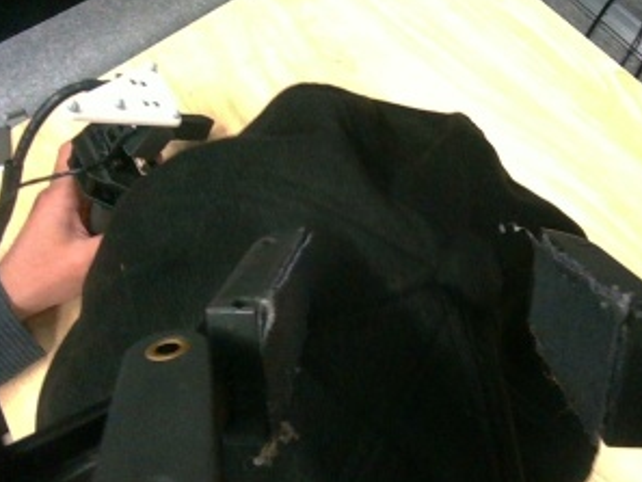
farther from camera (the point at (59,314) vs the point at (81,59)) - the point at (81,59)
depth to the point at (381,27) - 18.4 inches
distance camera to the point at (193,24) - 20.0 inches
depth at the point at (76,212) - 15.1 inches
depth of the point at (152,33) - 47.7 inches
